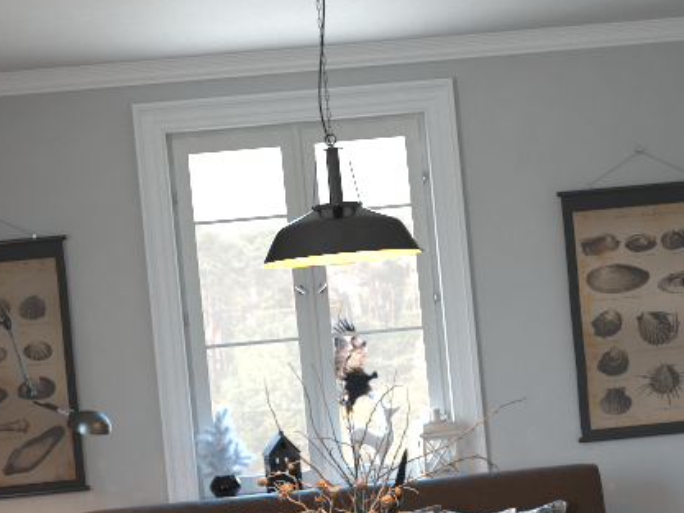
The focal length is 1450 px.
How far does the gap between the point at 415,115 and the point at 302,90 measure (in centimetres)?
53

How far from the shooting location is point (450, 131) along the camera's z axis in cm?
658

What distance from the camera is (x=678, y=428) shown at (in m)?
6.54

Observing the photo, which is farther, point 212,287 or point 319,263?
point 212,287

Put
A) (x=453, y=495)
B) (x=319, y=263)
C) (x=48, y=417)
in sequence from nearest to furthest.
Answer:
(x=319, y=263), (x=453, y=495), (x=48, y=417)

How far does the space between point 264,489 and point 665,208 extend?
7.24ft

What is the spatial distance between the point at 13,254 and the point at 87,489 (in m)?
1.08

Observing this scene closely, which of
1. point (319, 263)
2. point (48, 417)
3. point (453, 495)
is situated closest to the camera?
point (319, 263)

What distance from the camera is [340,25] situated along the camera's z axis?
6.15m

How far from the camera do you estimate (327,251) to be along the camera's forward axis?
166 inches

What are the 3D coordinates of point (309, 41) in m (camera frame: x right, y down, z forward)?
(-0.14, -0.93, 6.41)

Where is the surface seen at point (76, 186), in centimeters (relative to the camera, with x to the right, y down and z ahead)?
(-118, -31, 651)

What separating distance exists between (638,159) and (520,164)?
541 mm

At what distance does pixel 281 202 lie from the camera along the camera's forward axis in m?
6.60

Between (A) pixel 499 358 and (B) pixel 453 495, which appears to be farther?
(A) pixel 499 358

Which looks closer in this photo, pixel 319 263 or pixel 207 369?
pixel 319 263

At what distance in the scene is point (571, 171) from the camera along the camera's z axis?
6.64 m

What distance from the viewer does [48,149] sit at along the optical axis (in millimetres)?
6514

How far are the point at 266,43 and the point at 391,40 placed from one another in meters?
0.57

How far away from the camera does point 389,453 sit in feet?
21.5

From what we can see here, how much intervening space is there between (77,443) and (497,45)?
259cm

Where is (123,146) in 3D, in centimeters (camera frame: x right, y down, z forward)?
(-97, -49, 653)

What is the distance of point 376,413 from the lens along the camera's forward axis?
6.55m
